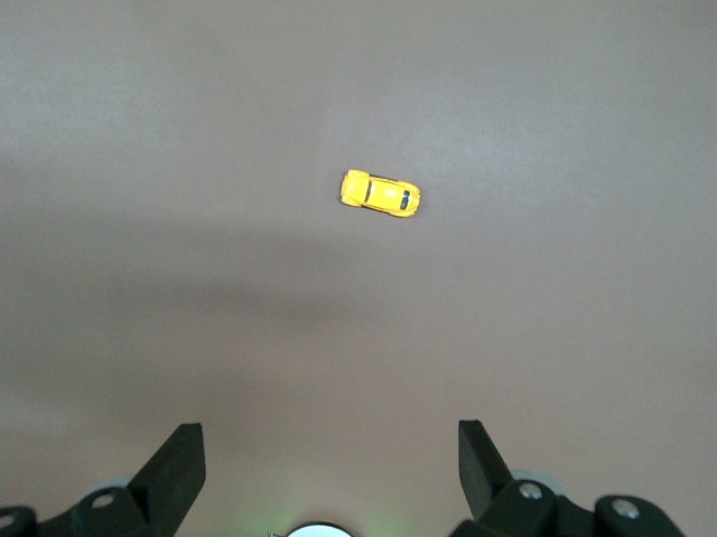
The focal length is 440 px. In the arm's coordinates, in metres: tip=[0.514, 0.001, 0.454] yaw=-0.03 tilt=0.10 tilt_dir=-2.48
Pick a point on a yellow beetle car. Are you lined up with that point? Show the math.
Yellow beetle car: at (381, 195)
Spot straight below the gripper: (374, 255)
Offset right in the picture ~ 0.011 m
Offset up in the picture ~ 0.083 m
Picture right, in the arm's axes = (cos(yaw), sin(yaw)) = (cos(-0.03), sin(-0.03)) = (1.000, -0.030)
Picture up, in the arm's axes = (-sin(yaw), cos(yaw)) = (0.030, 1.000)
Move = offset right * picture right + offset up * picture up = 0.011 * (1.000, -0.030) + 0.083 * (0.030, 1.000) = (0.013, 0.083) m
Goal = tip + move = (0.514, 0.001) + (0.013, 0.083) = (0.527, 0.084) m
Distance to move = sqrt(0.013**2 + 0.083**2) = 0.084 m
Lined up (within 0.02 m)? 0.084 >= 0.02, so no
